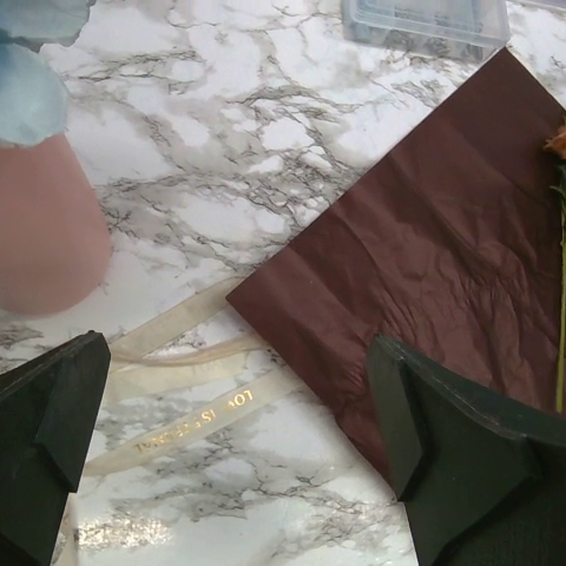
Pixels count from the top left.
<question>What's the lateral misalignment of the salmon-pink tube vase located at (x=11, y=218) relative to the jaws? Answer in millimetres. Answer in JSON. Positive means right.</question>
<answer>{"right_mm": -125}</answer>
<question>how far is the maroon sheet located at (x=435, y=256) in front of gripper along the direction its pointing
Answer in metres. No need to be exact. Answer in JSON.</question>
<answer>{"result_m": 0.27}</answer>
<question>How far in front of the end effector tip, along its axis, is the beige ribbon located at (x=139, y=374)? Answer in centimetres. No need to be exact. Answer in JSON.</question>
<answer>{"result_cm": 13}</answer>
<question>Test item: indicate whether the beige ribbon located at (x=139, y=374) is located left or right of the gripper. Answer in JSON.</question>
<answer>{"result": "left"}</answer>
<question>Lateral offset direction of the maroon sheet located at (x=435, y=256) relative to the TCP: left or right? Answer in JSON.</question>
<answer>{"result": "right"}</answer>
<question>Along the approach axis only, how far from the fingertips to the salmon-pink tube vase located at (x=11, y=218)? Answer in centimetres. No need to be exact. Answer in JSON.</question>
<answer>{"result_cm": 10}</answer>
